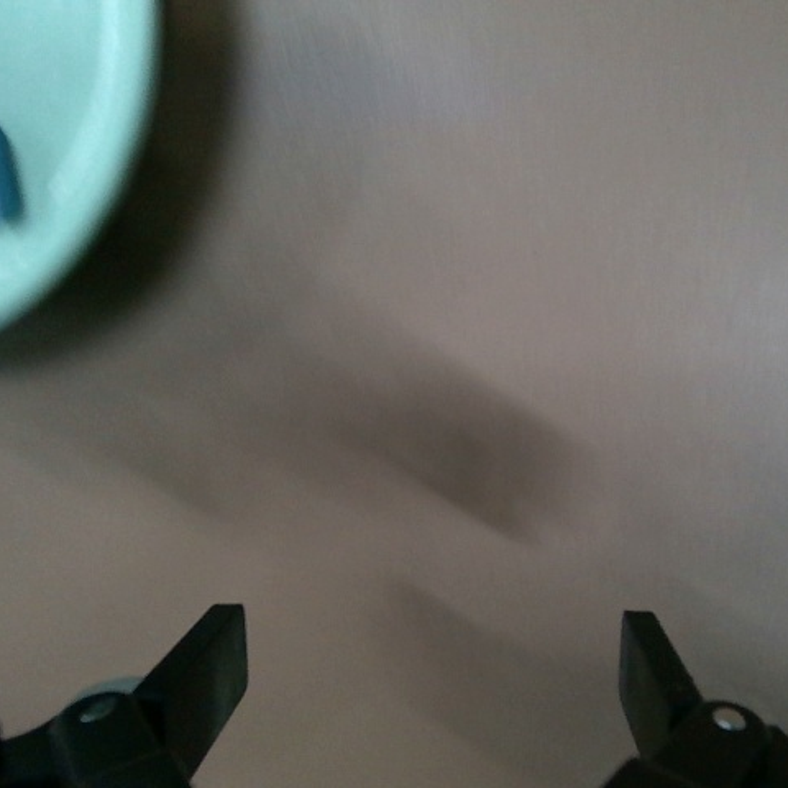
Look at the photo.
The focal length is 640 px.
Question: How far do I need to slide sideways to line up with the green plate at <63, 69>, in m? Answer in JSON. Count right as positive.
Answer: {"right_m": -0.102}

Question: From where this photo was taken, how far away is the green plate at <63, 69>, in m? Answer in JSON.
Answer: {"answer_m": 0.172}

